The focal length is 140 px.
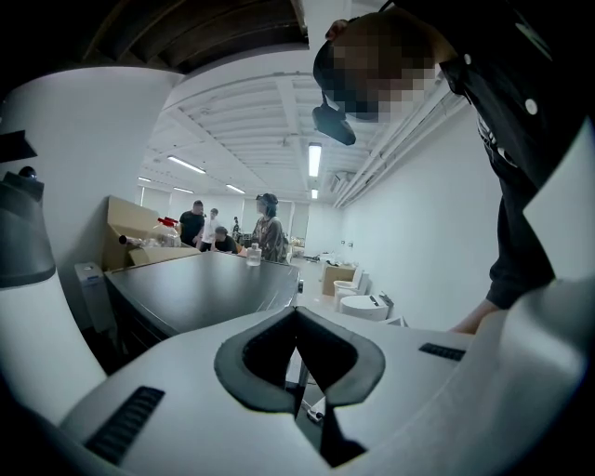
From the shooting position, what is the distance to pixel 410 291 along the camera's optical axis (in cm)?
134.2

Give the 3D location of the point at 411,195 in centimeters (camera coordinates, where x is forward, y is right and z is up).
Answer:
(149.4, 154.6, 57.3)

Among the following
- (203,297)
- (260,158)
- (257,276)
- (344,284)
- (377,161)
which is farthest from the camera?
(260,158)

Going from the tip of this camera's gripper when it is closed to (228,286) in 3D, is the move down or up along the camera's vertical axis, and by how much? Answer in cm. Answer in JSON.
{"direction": "down", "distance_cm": 9.6}

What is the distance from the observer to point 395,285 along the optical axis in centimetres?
166.8

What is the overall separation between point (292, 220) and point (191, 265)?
432.8 cm

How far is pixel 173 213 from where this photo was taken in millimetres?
4230

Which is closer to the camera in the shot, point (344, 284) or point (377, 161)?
point (377, 161)

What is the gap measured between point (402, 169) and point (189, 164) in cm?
444.2

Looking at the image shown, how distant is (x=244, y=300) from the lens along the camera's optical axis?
334mm

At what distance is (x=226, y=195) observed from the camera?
14.222 feet

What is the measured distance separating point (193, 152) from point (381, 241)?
454.2 centimetres

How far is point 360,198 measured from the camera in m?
3.549

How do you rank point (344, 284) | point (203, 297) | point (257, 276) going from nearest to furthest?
1. point (203, 297)
2. point (257, 276)
3. point (344, 284)

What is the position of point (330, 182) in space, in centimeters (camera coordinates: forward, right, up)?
(402.4, 108.2, 172.0)

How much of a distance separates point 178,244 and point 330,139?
2240 millimetres

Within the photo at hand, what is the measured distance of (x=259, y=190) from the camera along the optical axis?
14.307 feet

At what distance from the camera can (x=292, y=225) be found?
477.4 cm

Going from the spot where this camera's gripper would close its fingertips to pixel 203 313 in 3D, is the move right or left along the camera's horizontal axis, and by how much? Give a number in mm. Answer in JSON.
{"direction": "left", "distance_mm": 203}

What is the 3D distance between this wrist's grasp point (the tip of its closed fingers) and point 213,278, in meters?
0.440

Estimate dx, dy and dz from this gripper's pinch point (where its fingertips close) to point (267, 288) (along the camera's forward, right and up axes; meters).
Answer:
(0.320, -0.098, -0.108)

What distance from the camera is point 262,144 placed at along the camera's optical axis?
2458mm

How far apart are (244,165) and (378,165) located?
3.279m

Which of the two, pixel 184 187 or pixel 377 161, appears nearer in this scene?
pixel 377 161

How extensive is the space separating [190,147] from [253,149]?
145.4 cm

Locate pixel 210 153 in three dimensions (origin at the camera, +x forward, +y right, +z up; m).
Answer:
(2.748, -2.037, 2.050)

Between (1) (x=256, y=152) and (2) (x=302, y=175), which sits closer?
(1) (x=256, y=152)
